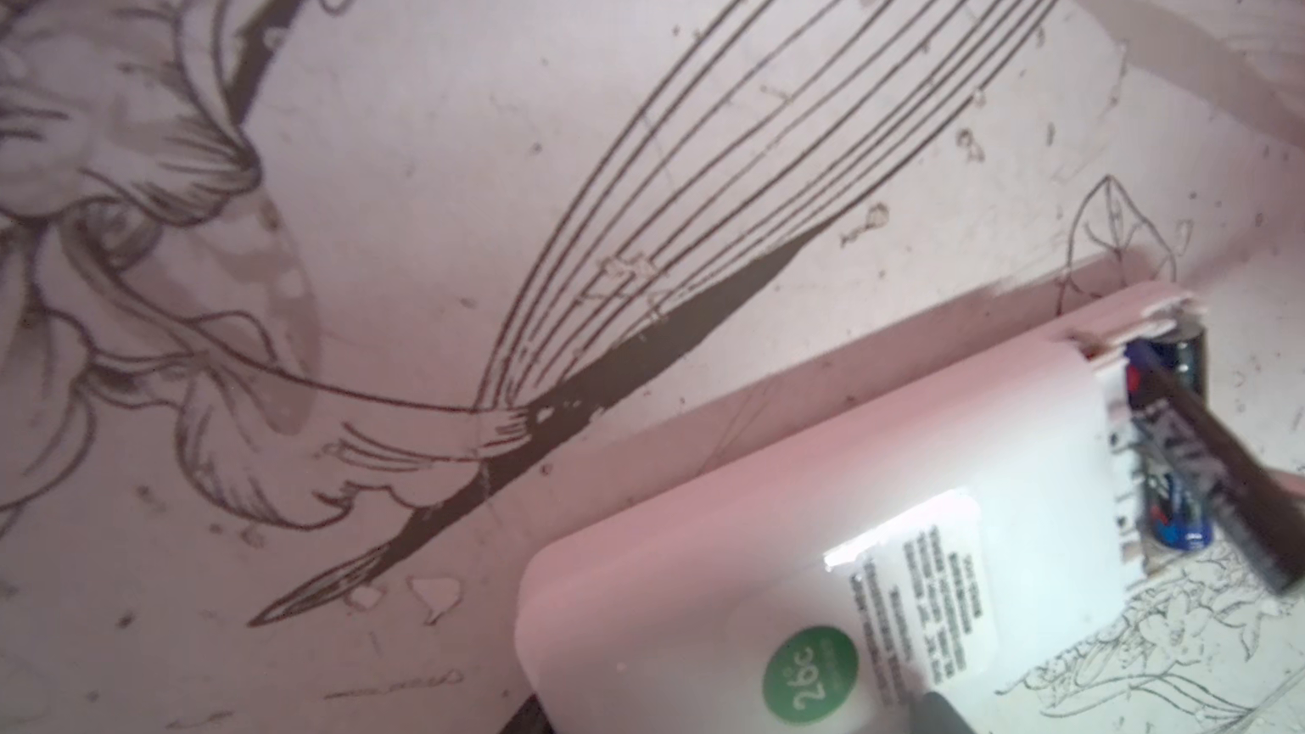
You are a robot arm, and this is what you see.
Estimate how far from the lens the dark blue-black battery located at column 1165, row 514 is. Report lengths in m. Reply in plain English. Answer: I'd estimate 0.11m.
